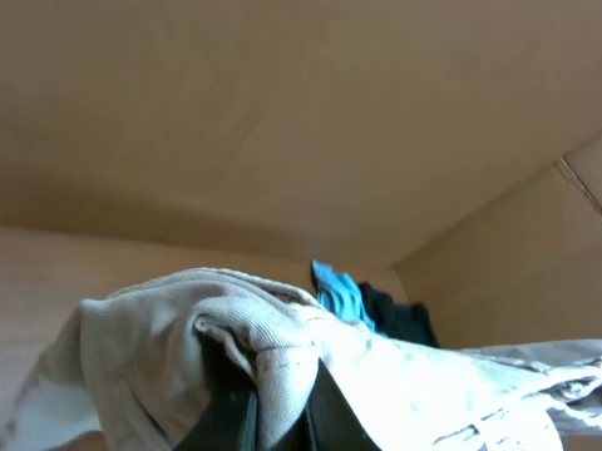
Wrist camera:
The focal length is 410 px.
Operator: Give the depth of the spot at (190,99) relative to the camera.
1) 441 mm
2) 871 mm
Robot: 1) 441 mm
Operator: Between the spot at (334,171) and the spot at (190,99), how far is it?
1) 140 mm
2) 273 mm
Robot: 2) 273 mm
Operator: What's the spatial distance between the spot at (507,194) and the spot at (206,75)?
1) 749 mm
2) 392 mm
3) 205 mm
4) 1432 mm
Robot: 1) 749 mm
